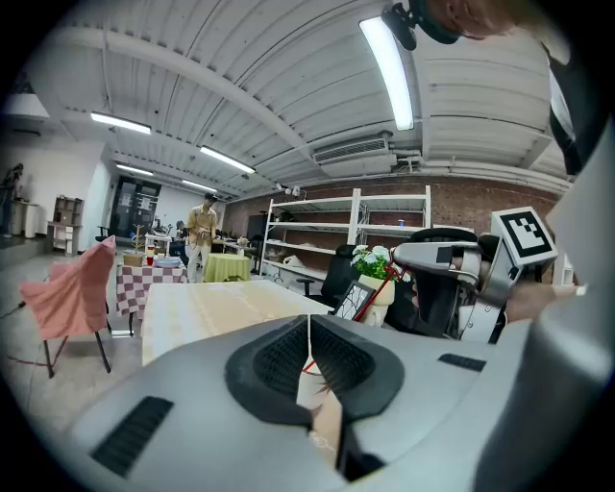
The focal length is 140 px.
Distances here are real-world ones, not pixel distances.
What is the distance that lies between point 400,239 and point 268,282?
2.207 metres

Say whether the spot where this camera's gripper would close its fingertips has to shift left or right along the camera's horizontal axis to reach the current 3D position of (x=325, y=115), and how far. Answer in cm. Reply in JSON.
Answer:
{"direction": "right", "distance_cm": 24.9}

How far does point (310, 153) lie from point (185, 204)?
4.859 metres

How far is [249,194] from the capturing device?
4.671 m

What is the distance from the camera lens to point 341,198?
221.2 cm

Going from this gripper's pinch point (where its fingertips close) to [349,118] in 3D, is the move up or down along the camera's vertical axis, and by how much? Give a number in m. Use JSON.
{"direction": "up", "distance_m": 1.856}

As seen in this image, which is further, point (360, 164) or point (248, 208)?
point (248, 208)

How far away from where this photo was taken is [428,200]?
142.5 centimetres

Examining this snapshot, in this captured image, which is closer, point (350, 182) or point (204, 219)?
point (204, 219)

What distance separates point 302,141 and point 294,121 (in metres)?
0.413

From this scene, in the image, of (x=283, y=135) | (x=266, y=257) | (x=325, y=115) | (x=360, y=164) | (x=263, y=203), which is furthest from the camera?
(x=263, y=203)

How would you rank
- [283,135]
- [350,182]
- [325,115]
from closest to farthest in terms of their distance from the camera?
[325,115] → [283,135] → [350,182]

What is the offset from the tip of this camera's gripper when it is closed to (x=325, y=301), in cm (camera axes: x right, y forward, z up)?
(20.1, 149.6, -59.0)

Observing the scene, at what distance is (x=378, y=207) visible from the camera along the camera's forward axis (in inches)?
86.54

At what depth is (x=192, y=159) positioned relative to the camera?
2.877 m

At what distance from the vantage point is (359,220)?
253.6 centimetres

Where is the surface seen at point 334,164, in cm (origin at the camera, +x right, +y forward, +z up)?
(49.5, 237.8, 145.2)

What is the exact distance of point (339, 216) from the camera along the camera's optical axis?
9.291ft

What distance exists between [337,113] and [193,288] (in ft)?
8.013

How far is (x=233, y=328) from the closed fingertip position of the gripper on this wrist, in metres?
0.335

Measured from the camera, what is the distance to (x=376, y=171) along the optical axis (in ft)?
7.544

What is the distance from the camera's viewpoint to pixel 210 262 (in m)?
1.652

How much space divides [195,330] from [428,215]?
2.145 meters

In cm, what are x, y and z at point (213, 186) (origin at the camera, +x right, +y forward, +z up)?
(-322.2, 430.9, 203.5)

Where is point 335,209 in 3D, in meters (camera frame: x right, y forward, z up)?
(0.560, 2.761, 0.720)

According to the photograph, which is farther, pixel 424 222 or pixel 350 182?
pixel 350 182

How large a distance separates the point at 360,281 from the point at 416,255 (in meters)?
0.326
